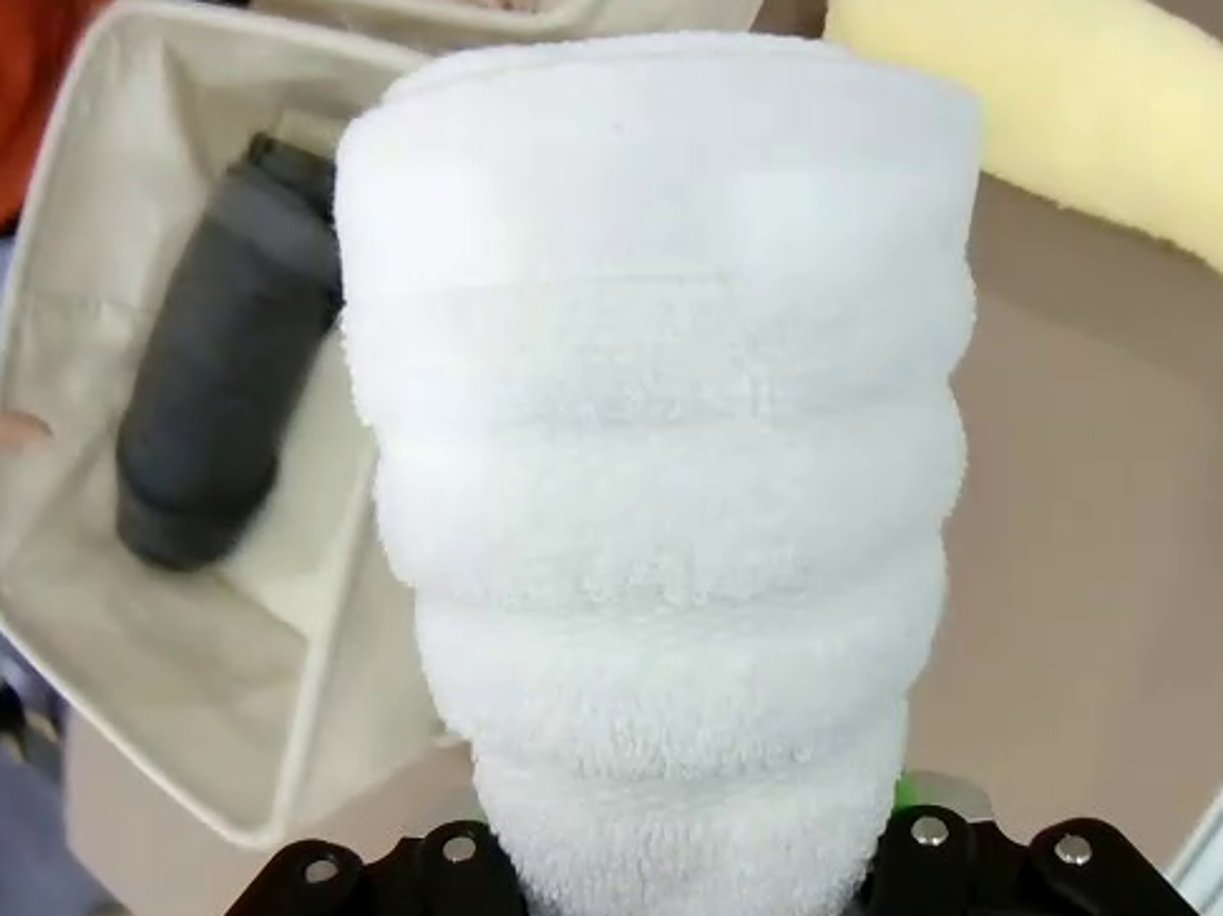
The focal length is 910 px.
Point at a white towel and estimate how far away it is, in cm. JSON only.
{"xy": [665, 514], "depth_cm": 8.5}
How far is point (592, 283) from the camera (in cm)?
7.9
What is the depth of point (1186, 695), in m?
0.32
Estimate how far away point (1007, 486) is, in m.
0.34
